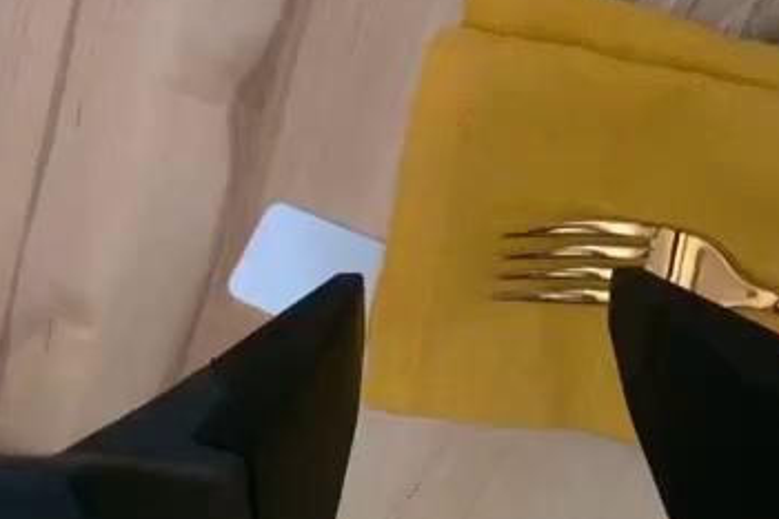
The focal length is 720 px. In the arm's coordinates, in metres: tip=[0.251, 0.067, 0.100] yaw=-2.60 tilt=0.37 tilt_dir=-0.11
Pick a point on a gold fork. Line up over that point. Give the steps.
Gold fork: at (673, 251)
Going straight down, the gripper lands at: (566, 206)
Offset right in the image ≈ 0.029 m
Offset up in the image ≈ -0.013 m
Image right, in the arm's axes = (cos(yaw), sin(yaw)) = (cos(-2.60), sin(-2.60)) = (-0.857, -0.516)
Image up, in the arm's axes = (-sin(yaw), cos(yaw)) = (0.516, -0.857)
Move = offset right * image right + offset up * image up = 0.029 * (-0.857, -0.516) + (-0.013) * (0.516, -0.857) = (-0.032, -0.004) m
Goal = tip + move = (0.251, 0.067) + (-0.032, -0.004) = (0.219, 0.063) m
Length of the move = sqrt((-0.032)^2 + (-0.004)^2) = 0.032 m
Lined up before the move (within 0.02 m)? 0.032 >= 0.02, so no
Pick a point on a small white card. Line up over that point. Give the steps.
Small white card: at (302, 253)
Going straight down, the gripper lands at: (566, 206)
Offset right in the image ≈ -0.091 m
Offset up in the image ≈ -0.025 m
Image right, in the arm's axes = (cos(yaw), sin(yaw)) = (cos(-2.60), sin(-2.60)) = (-0.857, -0.516)
Image up, in the arm's axes = (-sin(yaw), cos(yaw)) = (0.516, -0.857)
Move = offset right * image right + offset up * image up = -0.091 * (-0.857, -0.516) + (-0.025) * (0.516, -0.857) = (0.065, 0.068) m
Goal = tip + move = (0.251, 0.067) + (0.065, 0.068) = (0.316, 0.135) m
Length of the move = sqrt(0.065^2 + 0.068^2) = 0.094 m
Lined up before the move (within 0.02 m)? 0.094 >= 0.02, so no
